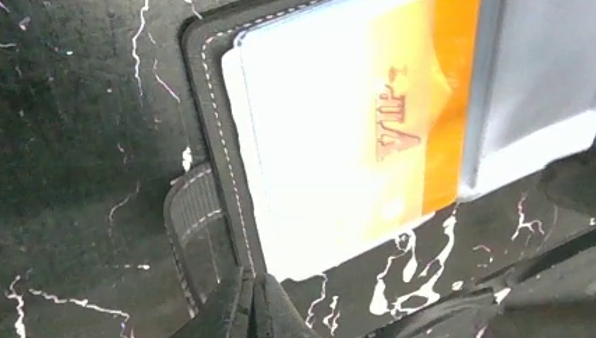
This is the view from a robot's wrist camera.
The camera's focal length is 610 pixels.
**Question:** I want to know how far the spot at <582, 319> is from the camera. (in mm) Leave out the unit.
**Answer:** 136

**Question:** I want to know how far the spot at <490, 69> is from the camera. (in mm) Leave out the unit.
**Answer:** 188

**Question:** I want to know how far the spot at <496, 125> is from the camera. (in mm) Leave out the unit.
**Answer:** 205

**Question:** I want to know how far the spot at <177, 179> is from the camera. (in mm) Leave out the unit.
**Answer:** 168

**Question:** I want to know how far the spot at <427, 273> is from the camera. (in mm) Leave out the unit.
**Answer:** 268

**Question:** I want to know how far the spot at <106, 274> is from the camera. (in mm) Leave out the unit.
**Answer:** 176

